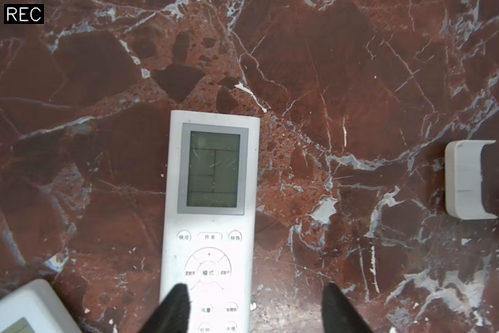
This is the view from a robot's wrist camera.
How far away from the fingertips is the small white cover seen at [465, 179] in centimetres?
approx. 19.5 cm
